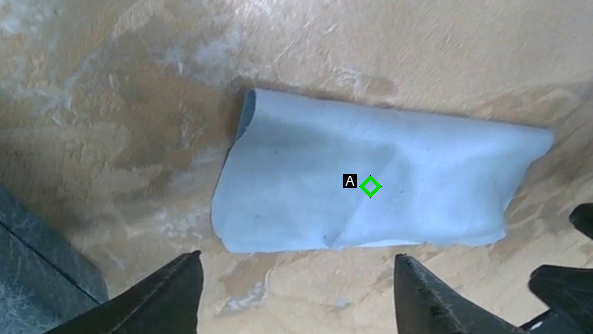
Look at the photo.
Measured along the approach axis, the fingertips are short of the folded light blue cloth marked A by 1.5 in.
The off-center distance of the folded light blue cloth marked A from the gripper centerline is 1.0 in right.
